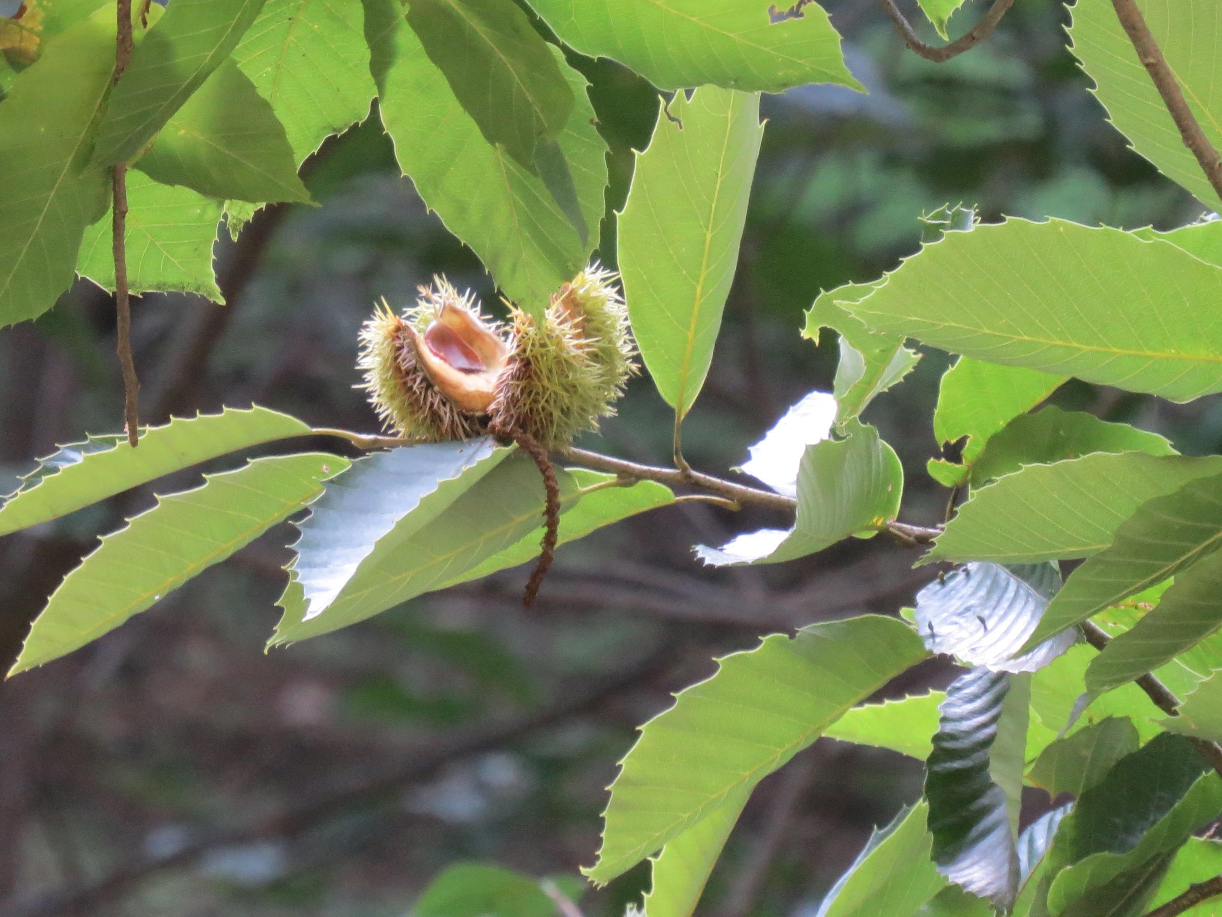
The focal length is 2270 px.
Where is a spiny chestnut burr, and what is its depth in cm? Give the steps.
Location: (500, 363)
Opposite edges: (366, 377), (633, 353)
Size in pixels = √((633 - 366)² + (377 - 353)²) = 268 px
Physical size ≈ 7.4 cm
Distance from the camera = focal length × physical size / size in pixels = 2270 × 7.4 / 268 = 62.7 cm
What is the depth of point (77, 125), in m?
0.543
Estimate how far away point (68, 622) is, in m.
0.576
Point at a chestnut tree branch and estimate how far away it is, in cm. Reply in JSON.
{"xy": [125, 52], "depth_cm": 54.1}
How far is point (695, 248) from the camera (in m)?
0.602
